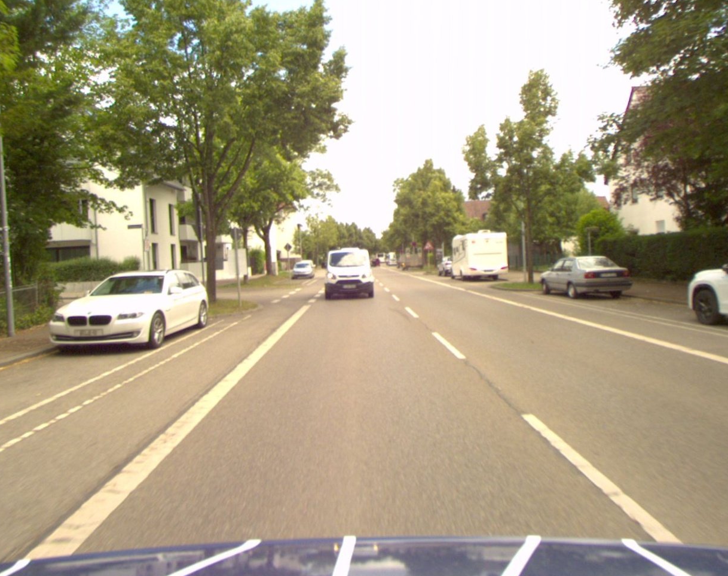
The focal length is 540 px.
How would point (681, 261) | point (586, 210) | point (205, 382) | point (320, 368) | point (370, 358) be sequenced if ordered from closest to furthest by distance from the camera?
point (205, 382) < point (320, 368) < point (370, 358) < point (681, 261) < point (586, 210)

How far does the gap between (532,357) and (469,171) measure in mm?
16368

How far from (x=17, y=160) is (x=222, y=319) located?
776 centimetres

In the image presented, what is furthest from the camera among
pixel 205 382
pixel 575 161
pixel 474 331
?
pixel 575 161

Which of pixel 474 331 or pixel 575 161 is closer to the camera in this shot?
pixel 474 331

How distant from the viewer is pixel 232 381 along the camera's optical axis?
25.4ft

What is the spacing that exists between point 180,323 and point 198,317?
1.22 m

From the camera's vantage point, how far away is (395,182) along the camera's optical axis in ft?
260

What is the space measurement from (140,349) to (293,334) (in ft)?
12.4

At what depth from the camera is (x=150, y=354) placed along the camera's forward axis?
9.82 m

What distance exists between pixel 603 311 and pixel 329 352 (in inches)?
363

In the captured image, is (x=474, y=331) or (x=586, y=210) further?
(x=586, y=210)

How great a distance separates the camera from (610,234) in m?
28.9

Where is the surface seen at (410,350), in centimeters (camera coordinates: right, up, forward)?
(83, -112, 986)

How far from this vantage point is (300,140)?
1718 cm

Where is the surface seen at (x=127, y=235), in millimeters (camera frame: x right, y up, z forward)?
(-14433, 3198, 32654)

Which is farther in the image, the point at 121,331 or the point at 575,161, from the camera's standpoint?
the point at 575,161

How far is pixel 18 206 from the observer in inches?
599

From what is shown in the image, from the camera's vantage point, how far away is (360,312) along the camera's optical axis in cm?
1697

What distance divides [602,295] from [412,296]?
7.60 meters

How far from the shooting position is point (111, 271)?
29988 mm

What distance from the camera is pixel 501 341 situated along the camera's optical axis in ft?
35.0

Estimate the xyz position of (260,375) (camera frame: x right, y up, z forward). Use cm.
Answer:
(-155, -129, 810)
